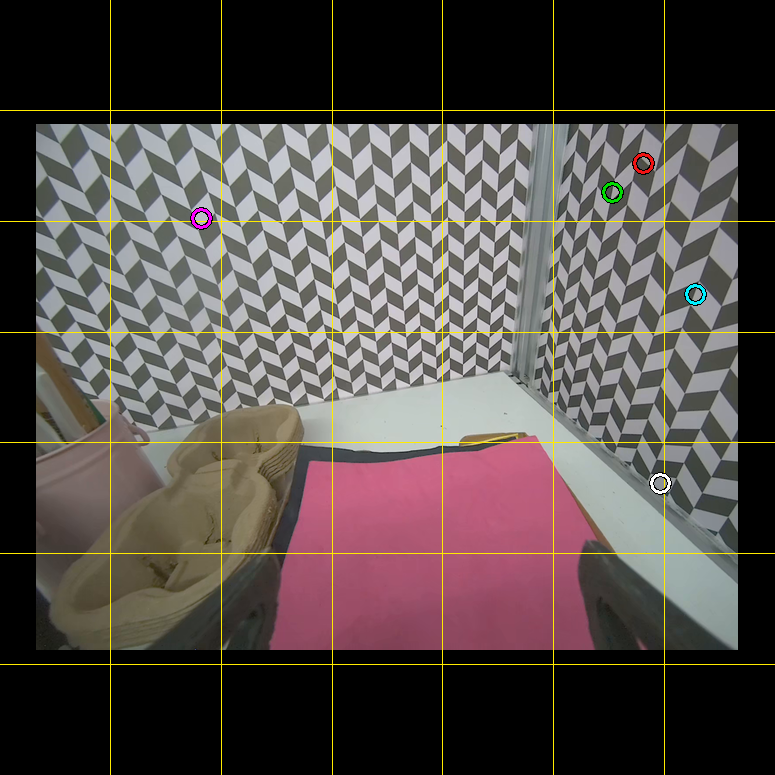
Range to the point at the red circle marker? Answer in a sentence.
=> The point at the red circle marker has a depth from the camera of 29.3 centimetres.
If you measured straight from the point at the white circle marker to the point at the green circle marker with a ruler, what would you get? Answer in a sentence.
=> The point at the white circle marker and the point at the green circle marker are 32.4 centimetres apart.
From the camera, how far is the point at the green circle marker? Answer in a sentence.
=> The point at the green circle marker sits 33.2 centimetres from the camera.
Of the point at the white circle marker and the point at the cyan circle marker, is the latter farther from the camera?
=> nope
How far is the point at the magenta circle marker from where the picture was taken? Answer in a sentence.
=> The estimated depth of the point at the magenta circle marker from the camera is 39.2 centimetres.
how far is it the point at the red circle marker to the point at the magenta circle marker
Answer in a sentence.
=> Measured point to point, the point at the red circle marker and the point at the magenta circle marker are 50.3 centimetres apart.
